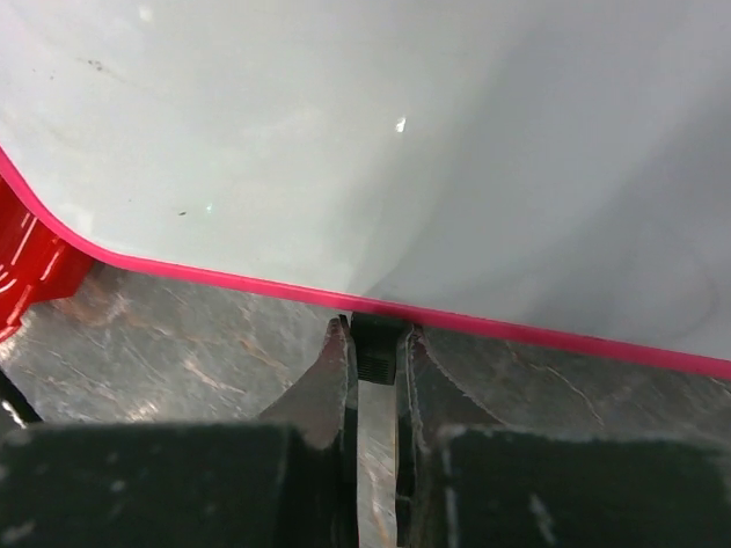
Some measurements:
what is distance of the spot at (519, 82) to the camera About 9.4 cm.
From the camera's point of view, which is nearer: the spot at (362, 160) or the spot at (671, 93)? The closer one is the spot at (671, 93).
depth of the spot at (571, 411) The camera is 14.8 cm from the spot at (571, 411).
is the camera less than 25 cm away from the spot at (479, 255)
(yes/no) yes
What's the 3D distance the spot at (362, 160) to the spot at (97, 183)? Roughly 7.2 cm in a straight line.
